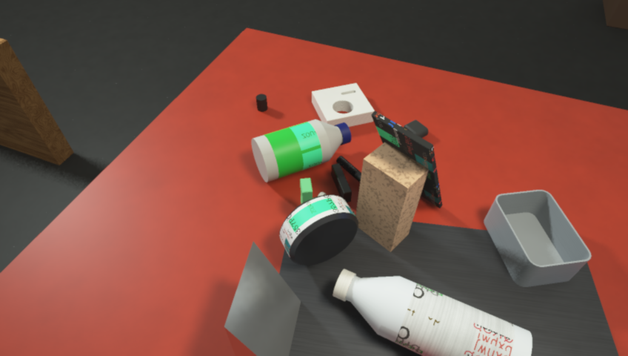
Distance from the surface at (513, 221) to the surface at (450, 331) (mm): 215
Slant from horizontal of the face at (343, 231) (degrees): 90
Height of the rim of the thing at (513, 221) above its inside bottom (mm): 43
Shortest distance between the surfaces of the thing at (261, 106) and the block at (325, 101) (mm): 73
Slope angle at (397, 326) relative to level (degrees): 57
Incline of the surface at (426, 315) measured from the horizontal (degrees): 17
